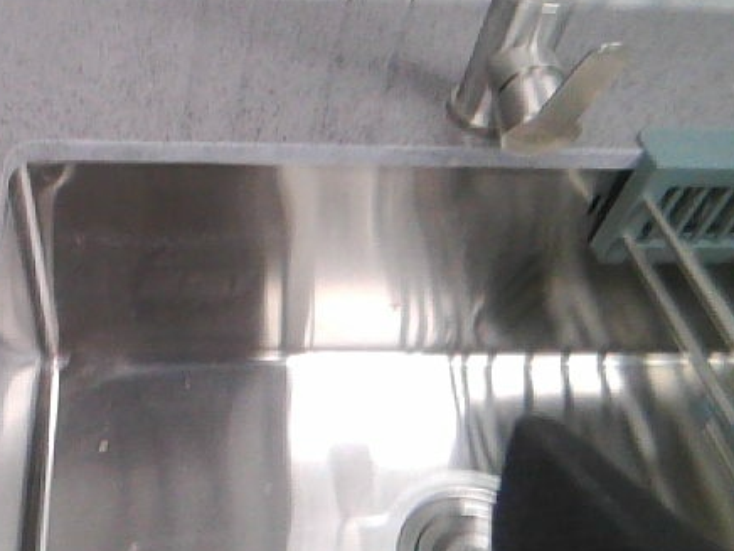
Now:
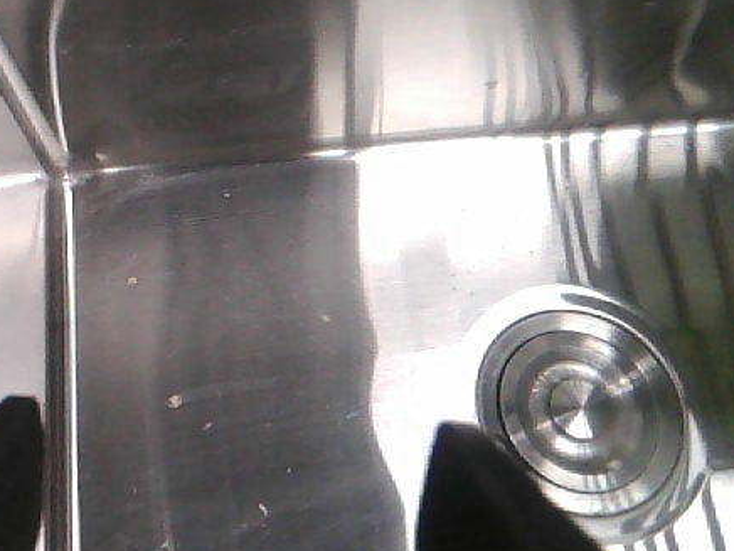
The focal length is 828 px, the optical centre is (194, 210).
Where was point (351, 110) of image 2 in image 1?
[286, 319]
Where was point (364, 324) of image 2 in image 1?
[299, 499]
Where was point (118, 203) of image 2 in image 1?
[96, 385]
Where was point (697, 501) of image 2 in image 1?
out of view
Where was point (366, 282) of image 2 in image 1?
[301, 465]
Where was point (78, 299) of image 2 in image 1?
[55, 456]
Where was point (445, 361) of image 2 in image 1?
[368, 535]
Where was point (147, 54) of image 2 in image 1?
[138, 249]
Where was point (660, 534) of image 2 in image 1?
out of view
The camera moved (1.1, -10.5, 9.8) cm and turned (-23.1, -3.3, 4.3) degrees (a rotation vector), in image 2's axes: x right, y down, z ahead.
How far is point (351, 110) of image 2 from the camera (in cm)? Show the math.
Same point in image 1: (286, 319)
Lens distortion: small
Corrected for the turn = (286, 319) rotated by (23.1, 3.3, -4.3) degrees = (334, -31)
Shift in y = -31 - 110 = -141 px
Pixels from centre = -31 - 210 = -241 px
Depth = (focal length * move down - pixels from centre * move ahead) / shift = (828 * (-10.5) - (-241) * 9.8) / (-141) = (-8694 - (-2361.8)) / (-141) = -6332.2 / (-141) = 44.9 cm
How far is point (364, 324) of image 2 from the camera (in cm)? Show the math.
Same point in image 1: (299, 499)
Lens distortion: small
Corrected for the turn = (299, 499) rotated by (23.1, 3.3, -4.3) degrees = (350, 145)
Shift in y = 145 - 324 = -179 px
Pixels from centre = 145 - 210 = -65 px
Depth = (focal length * move down - pixels from centre * move ahead) / shift = (828 * (-10.5) - (-65) * 9.8) / (-179) = (-8694 - (-637)) / (-179) = -8057 / (-179) = 45.0 cm
